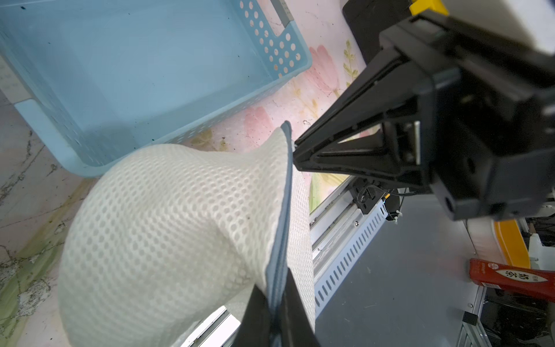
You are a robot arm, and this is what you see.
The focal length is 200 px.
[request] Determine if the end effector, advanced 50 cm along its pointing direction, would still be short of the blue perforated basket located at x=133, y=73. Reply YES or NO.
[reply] NO
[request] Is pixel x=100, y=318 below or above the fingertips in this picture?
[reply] below
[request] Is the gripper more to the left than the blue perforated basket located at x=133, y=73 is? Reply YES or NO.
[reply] NO
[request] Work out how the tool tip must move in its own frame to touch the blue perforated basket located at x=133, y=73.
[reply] 17.5 cm left; 7.8 cm up; 20.6 cm forward
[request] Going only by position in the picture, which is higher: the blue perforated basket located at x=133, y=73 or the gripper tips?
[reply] the blue perforated basket located at x=133, y=73
